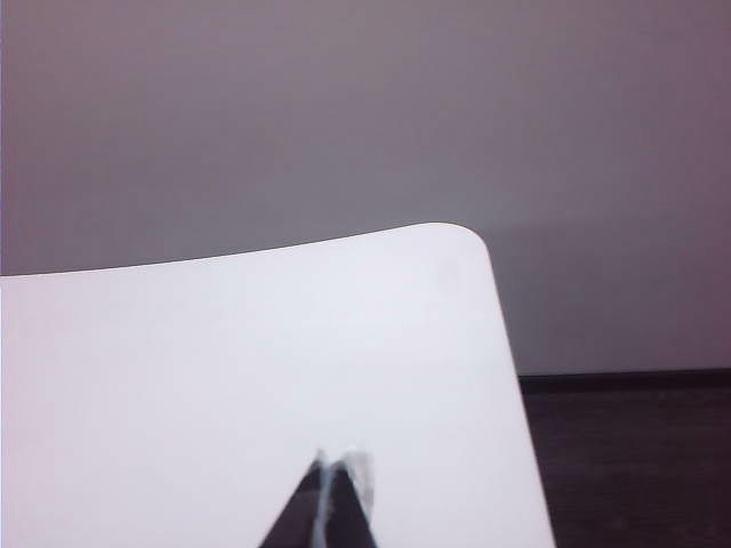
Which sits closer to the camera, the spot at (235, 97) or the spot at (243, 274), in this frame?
The spot at (243, 274).
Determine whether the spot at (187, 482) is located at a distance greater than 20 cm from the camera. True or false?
True.
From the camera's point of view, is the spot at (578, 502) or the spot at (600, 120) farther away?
The spot at (578, 502).
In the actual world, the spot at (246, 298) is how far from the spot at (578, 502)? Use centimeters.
About 78.4 cm.
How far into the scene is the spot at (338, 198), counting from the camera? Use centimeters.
About 83.4 cm.
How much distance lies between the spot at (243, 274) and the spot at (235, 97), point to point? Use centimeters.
About 37.9 cm.
